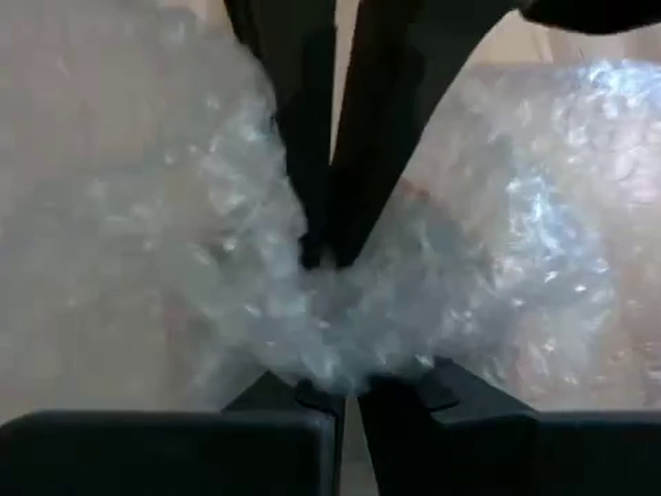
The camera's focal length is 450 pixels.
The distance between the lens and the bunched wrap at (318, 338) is 8 cm.
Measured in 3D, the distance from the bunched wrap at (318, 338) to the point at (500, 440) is 5 cm.
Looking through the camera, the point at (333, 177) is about 10 cm away.
